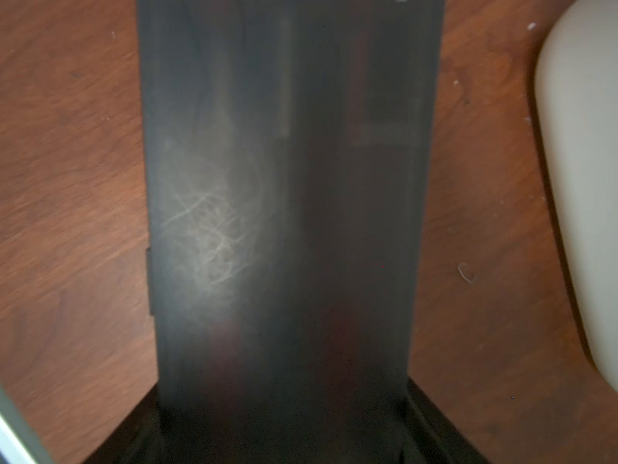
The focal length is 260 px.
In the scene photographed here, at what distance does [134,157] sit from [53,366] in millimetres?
102

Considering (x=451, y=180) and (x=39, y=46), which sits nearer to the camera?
(x=39, y=46)

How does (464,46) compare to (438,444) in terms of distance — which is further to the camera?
(464,46)

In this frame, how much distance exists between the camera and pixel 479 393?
171 millimetres

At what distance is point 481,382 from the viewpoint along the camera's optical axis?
0.559 ft

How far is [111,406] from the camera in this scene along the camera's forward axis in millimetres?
121

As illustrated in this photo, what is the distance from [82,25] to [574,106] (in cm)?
23.8

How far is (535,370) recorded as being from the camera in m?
0.18

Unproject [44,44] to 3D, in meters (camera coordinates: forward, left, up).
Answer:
(0.102, 0.117, 0.077)

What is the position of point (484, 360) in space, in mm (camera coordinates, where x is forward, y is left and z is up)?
(170, -105, -72)

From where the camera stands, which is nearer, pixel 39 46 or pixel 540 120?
pixel 39 46

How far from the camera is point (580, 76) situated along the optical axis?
0.14m

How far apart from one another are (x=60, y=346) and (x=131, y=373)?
35 mm

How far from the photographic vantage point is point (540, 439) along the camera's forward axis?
18.6cm

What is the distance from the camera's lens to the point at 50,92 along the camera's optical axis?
0.10 meters

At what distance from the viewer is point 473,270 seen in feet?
0.54

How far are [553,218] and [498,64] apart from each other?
92mm
